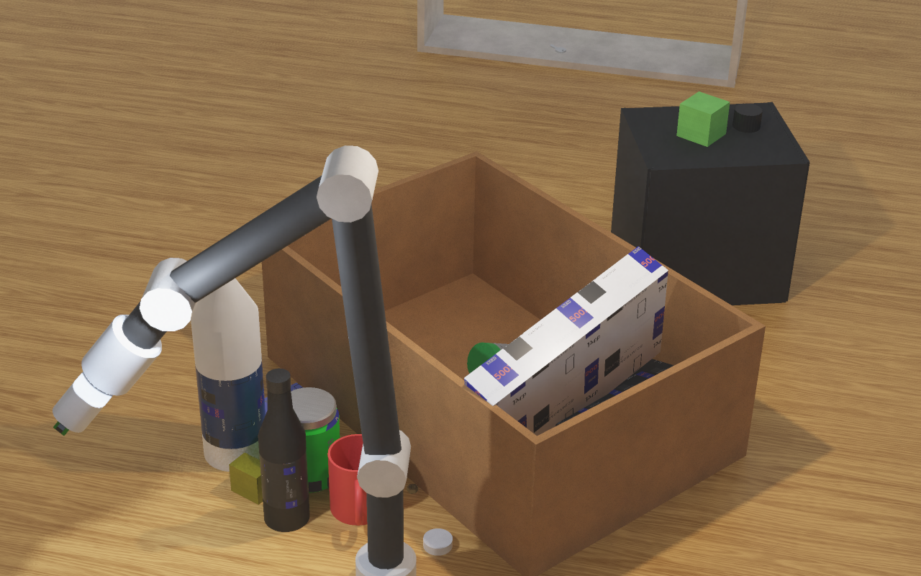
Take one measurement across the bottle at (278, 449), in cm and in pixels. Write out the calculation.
Physical span: about 5.9 cm
Edges: (259, 451), (306, 448)
Span in pixels = sqrt((306 - 259)^2 + (451 - 448)^2) = 47 px
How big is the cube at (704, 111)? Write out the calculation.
Physical span: about 7.7 cm
Edges: (695, 142), (710, 95)
Span in pixels = sqrt((710 - 695)^2 + (142 - 95)^2) = 49 px
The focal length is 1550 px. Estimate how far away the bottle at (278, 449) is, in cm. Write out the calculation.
Distance from the camera = focal length * physical span / span in pixels = 1550 * 5.9 / 47 = 194.6 cm
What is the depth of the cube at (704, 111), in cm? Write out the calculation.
Distance from the camera = focal length * physical span / span in pixels = 1550 * 7.7 / 49 = 243.6 cm
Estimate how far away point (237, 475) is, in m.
2.05
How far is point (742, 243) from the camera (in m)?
2.40
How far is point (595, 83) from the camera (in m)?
3.12
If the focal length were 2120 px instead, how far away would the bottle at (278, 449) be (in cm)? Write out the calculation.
Distance from the camera = focal length * physical span / span in pixels = 2120 * 5.9 / 47 = 266.1 cm
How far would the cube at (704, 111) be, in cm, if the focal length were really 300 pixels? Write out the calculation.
Distance from the camera = focal length * physical span / span in pixels = 300 * 7.7 / 49 = 47.1 cm
